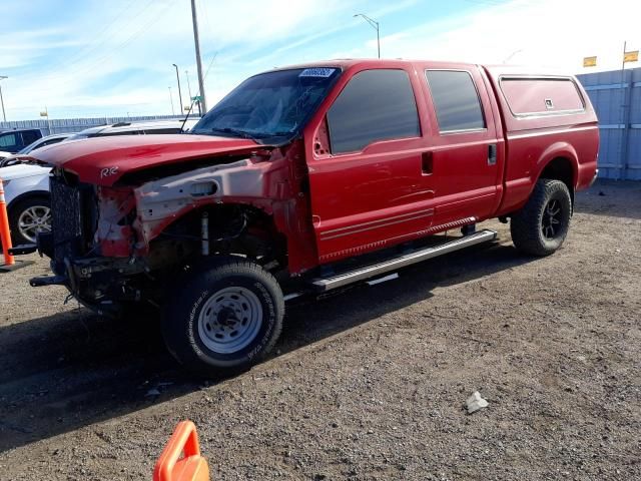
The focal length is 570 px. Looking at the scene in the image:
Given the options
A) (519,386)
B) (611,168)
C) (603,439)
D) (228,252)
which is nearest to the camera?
(603,439)

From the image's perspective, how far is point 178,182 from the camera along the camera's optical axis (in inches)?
143

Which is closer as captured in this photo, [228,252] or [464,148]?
[228,252]

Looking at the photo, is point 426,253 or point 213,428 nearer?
point 213,428

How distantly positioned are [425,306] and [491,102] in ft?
6.94

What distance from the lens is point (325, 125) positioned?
4293 mm

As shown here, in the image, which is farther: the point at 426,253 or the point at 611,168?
the point at 611,168

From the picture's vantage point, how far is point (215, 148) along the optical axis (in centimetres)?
385

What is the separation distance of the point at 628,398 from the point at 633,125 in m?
11.2

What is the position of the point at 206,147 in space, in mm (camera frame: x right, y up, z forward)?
(-758, 618, 3828)

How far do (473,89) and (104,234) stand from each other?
3663 mm

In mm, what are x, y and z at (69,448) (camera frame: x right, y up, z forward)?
(-1399, -1159, 3201)

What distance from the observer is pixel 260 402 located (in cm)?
362

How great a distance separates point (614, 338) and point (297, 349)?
2.40m

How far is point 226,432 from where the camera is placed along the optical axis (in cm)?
329

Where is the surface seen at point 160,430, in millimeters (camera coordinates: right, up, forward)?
(-932, -1107, 3350)

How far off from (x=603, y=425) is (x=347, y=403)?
1452mm

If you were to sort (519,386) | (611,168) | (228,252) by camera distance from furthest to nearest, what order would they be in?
(611,168) → (228,252) → (519,386)

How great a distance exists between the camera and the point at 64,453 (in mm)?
3156

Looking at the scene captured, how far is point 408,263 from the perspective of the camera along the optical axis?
500 centimetres

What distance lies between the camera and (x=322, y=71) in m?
4.64

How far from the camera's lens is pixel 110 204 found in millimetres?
3727

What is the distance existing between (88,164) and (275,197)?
1.25m
